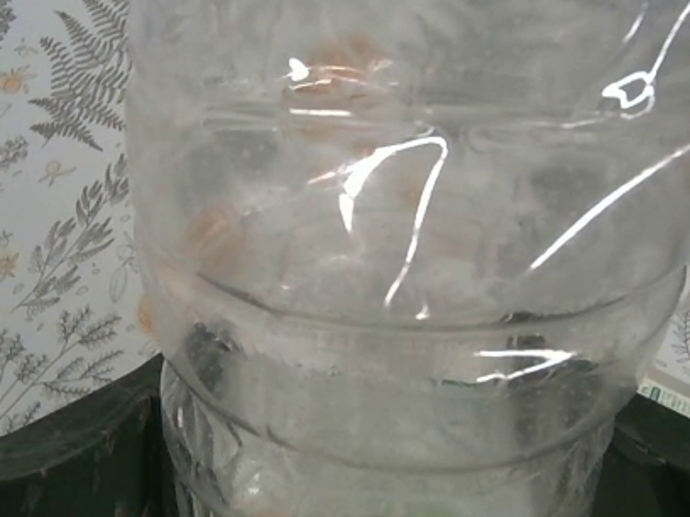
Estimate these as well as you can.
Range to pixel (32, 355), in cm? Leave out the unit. 37.0
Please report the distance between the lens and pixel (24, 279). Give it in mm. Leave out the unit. 383
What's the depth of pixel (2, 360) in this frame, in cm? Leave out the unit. 37.0
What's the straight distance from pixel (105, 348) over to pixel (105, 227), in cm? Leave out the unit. 7.2
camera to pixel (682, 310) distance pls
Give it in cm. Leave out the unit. 36.2
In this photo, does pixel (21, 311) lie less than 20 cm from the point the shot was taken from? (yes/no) No
